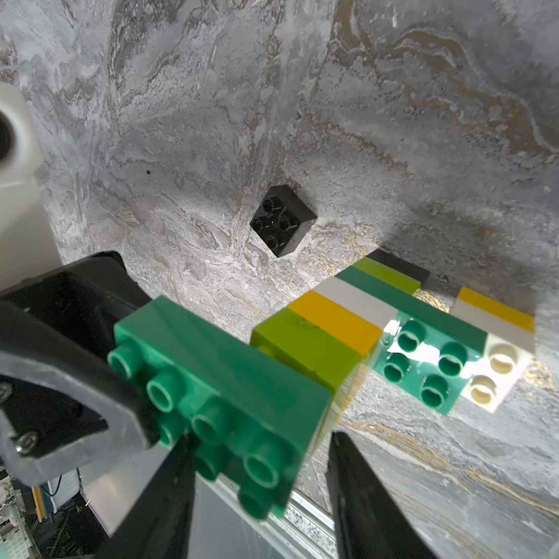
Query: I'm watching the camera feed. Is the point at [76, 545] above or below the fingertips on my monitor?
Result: below
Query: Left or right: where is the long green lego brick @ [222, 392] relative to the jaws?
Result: left
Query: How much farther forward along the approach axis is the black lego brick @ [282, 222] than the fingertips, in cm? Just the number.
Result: 13.1
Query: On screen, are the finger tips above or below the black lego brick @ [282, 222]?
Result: below
